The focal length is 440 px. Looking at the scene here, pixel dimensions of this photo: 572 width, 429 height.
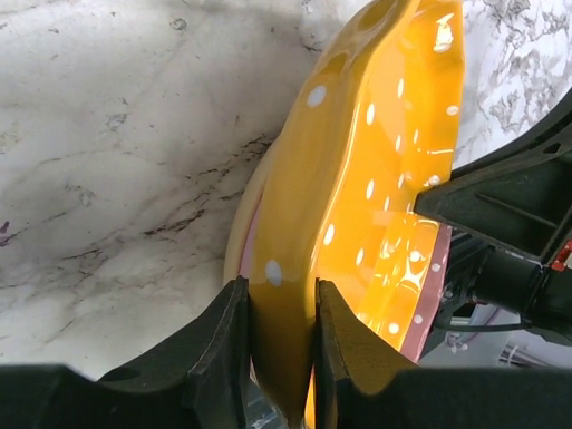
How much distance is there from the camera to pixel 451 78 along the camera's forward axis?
0.225 m

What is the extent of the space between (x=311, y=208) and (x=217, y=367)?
1.84 inches

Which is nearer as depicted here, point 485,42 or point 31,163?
point 31,163

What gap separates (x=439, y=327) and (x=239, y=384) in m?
0.410

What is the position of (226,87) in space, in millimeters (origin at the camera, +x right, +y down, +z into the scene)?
(-26, -56, 196)

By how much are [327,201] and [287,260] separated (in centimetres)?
1.9

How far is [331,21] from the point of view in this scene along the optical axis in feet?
0.754

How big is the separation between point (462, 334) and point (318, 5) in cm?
45.6

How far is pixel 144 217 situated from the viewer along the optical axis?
18.6 cm

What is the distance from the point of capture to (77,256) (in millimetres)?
170

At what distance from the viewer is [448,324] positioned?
1.597ft

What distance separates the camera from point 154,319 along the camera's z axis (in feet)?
0.670

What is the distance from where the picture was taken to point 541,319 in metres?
0.430

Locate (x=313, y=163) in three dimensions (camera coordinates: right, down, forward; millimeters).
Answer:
(7, -13, 116)

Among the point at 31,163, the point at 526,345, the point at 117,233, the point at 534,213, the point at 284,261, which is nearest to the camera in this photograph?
the point at 284,261

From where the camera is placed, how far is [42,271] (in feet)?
0.533

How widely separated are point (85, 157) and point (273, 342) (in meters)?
0.098

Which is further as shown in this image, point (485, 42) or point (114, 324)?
point (485, 42)

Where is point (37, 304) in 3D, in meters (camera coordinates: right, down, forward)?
(-0.093, 0.034, 0.165)

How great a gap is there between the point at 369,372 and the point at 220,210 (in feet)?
0.502

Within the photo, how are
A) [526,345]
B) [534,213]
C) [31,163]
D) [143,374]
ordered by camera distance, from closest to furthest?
[143,374] < [31,163] < [534,213] < [526,345]

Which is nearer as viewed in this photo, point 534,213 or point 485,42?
point 534,213

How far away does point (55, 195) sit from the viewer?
15.8 centimetres
